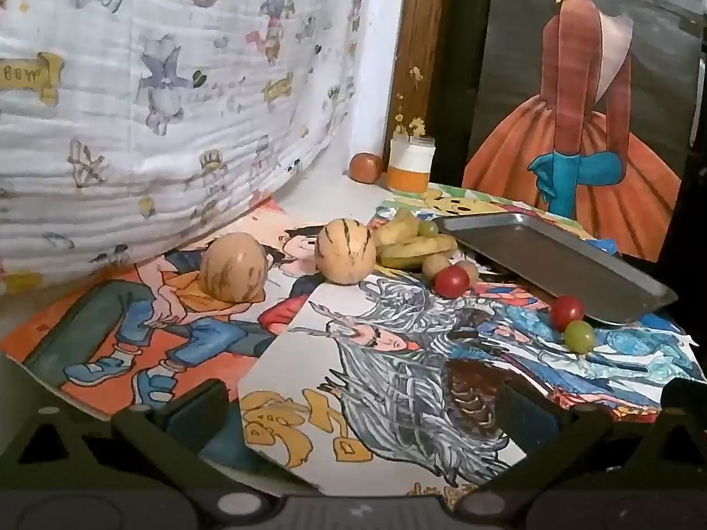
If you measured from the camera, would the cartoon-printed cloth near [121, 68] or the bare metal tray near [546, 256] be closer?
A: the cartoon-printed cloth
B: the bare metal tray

A

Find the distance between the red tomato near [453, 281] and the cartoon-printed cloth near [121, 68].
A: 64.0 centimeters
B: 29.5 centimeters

B

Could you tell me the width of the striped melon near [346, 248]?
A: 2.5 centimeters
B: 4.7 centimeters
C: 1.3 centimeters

B

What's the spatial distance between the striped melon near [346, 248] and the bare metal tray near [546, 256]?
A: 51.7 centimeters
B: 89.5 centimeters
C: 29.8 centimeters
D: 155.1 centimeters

C

